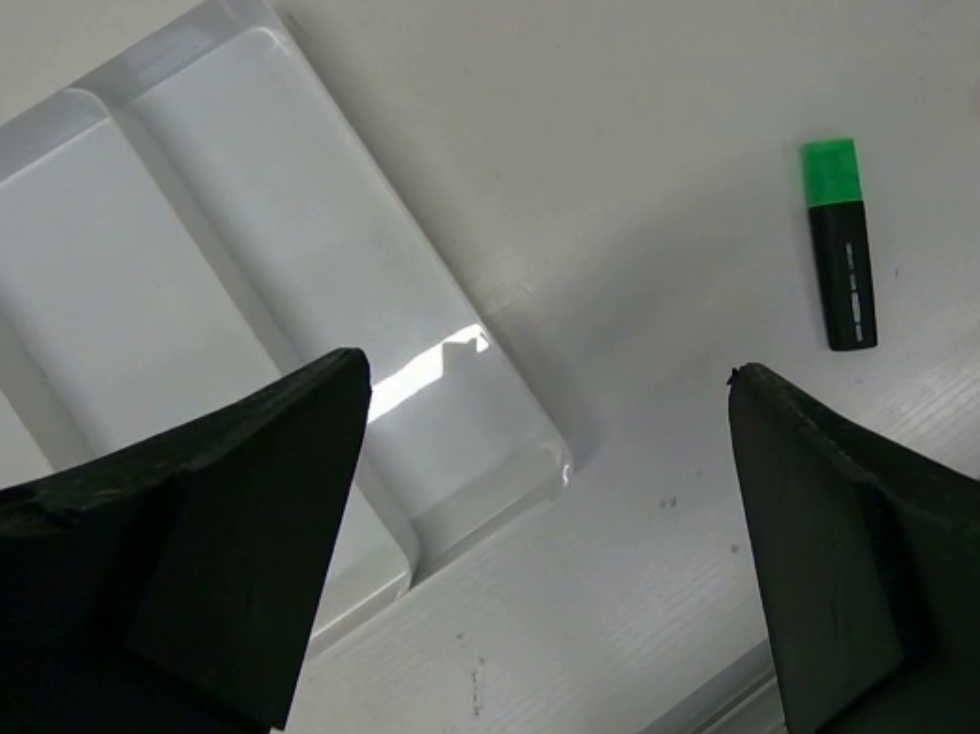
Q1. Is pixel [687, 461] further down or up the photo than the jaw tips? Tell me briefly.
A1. In the photo, pixel [687, 461] appears further down.

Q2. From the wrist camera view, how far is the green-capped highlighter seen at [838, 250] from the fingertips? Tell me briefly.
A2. The separation between the fingertips and the green-capped highlighter seen at [838, 250] measures 25.2 cm.

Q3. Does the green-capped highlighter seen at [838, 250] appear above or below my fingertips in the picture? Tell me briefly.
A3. The green-capped highlighter seen at [838, 250] appears above the fingertips in the picture.

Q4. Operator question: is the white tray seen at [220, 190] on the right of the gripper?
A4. no

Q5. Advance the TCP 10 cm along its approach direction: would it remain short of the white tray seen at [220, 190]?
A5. yes

